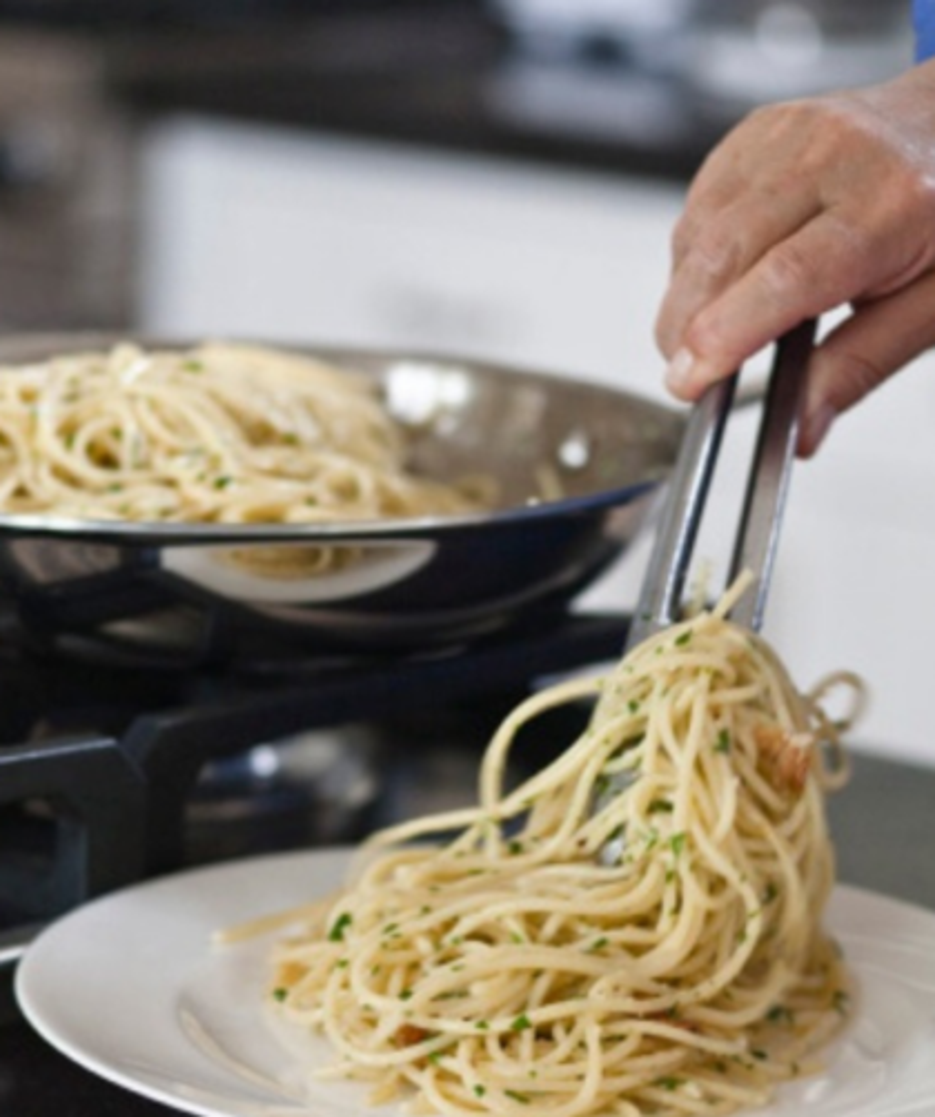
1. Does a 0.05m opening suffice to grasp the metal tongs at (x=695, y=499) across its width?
Yes
